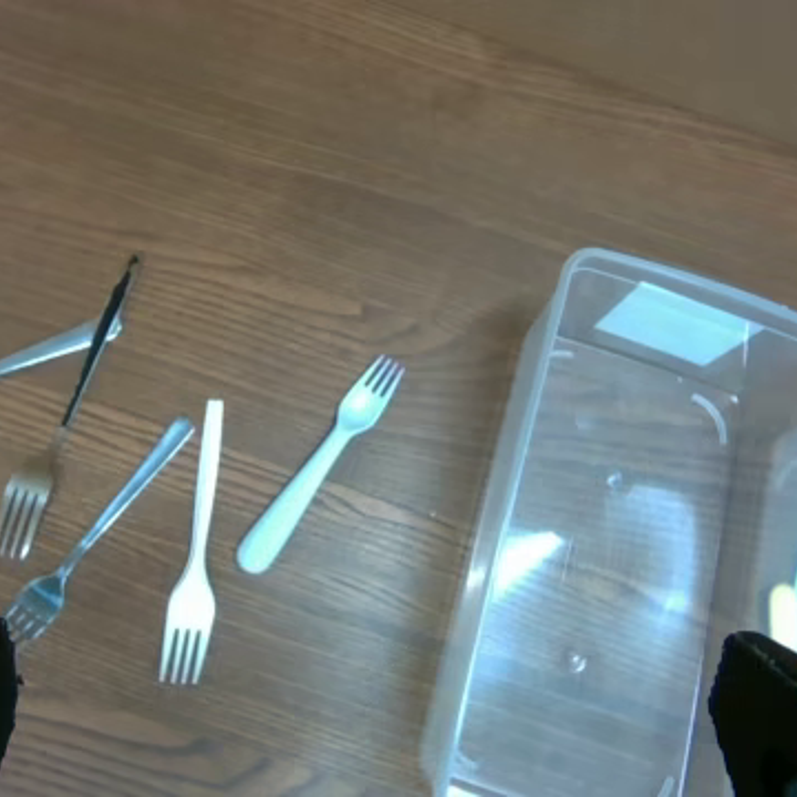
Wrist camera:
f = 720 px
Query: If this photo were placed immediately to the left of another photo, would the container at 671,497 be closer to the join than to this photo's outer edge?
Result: Yes
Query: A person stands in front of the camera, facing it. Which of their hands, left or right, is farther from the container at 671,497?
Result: Right
